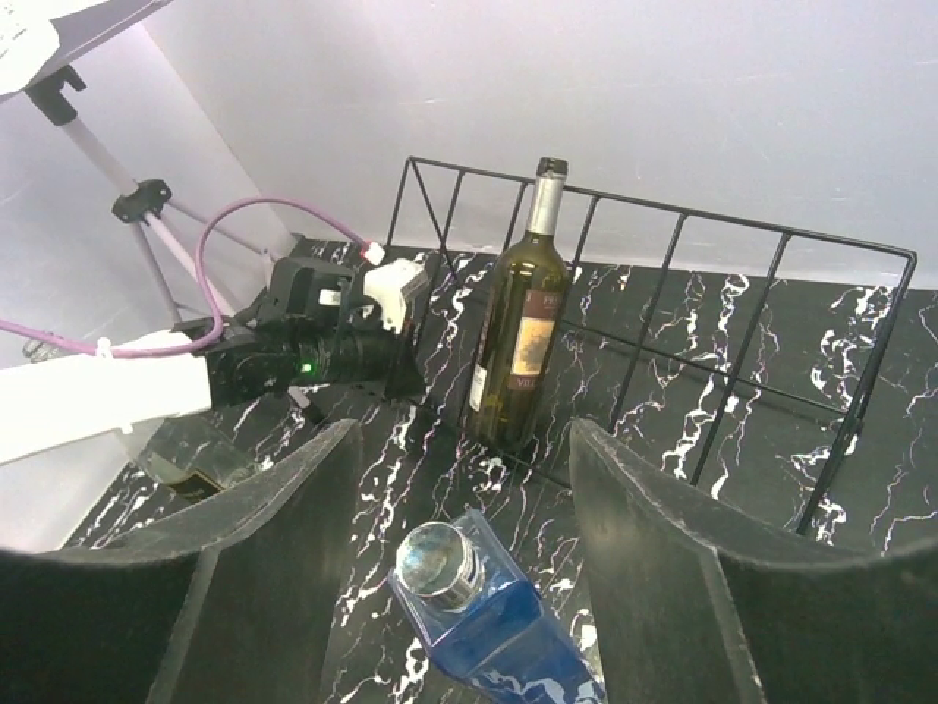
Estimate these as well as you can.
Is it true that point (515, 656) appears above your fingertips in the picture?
No.
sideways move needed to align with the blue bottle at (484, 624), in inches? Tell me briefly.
That's 0.3 in to the right.
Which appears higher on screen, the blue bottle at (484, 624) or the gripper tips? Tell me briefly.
In the picture, the gripper tips appear higher than the blue bottle at (484, 624).
